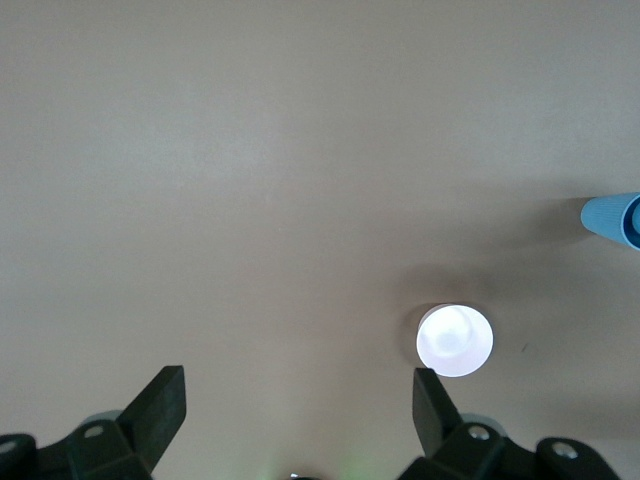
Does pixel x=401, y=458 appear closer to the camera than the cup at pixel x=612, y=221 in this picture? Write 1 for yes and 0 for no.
0
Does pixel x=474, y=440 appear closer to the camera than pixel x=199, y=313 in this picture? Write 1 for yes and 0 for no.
1
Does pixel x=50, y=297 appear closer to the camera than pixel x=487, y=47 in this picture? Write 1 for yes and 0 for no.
0
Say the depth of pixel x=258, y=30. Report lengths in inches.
22.8
